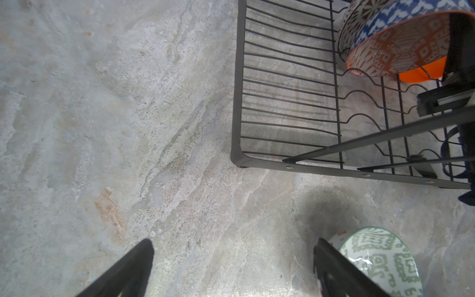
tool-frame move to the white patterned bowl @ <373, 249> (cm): right 17.7; down 11.0; forward 7.2
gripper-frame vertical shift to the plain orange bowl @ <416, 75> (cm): up 6.7
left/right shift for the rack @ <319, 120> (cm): right 12.9
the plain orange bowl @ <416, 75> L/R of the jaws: right
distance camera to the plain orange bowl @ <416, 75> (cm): 28.6
